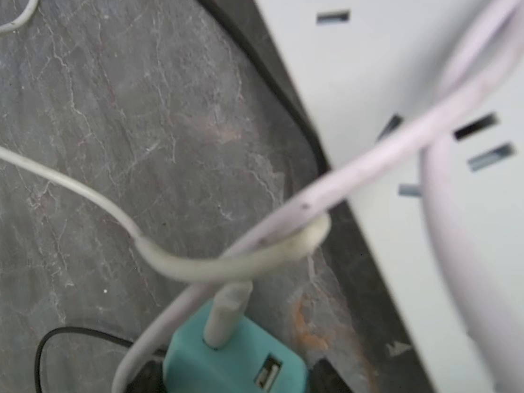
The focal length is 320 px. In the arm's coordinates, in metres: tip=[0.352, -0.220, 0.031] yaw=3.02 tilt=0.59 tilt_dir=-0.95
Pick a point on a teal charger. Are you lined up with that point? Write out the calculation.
Teal charger: at (234, 387)
Spot straight below the gripper: (243, 354)
Offset right in the image ≈ 0.000 m
Offset up in the image ≈ -0.007 m
Image right, in the arm's axes = (cos(yaw), sin(yaw)) = (cos(3.02), sin(3.02)) = (-0.993, 0.121)
Image up, in the arm's axes = (-sin(yaw), cos(yaw)) = (-0.121, -0.993)
Move = offset right * image right + offset up * image up = 0.000 * (-0.993, 0.121) + (-0.007) * (-0.121, -0.993) = (0.001, 0.007) m
Target = tip + move = (0.352, -0.220) + (0.001, 0.007) = (0.353, -0.213) m
Length of the move = sqrt(0.001^2 + 0.007^2) = 0.007 m
Lined up (within 0.02 m)? 0.007 < 0.02, so yes
